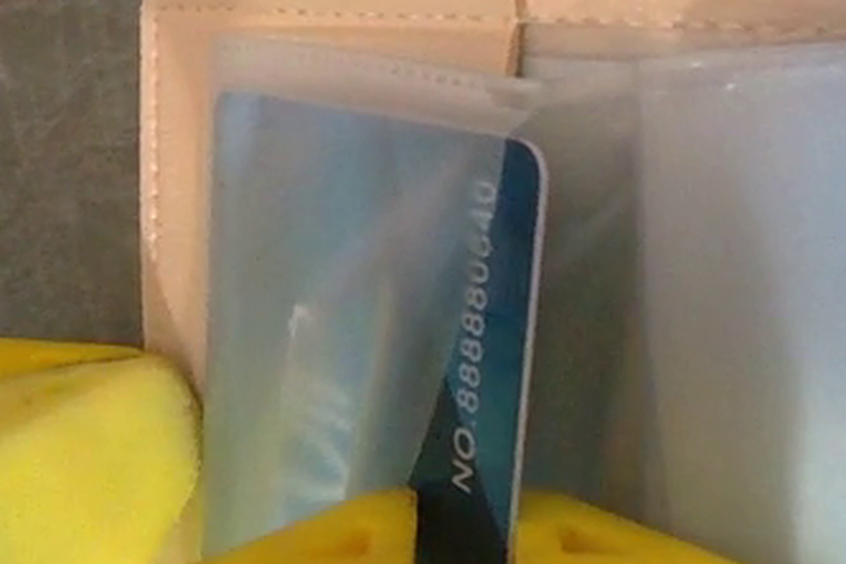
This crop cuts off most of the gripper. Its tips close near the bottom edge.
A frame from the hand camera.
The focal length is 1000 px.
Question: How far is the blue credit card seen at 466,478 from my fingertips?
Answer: 0.9 cm

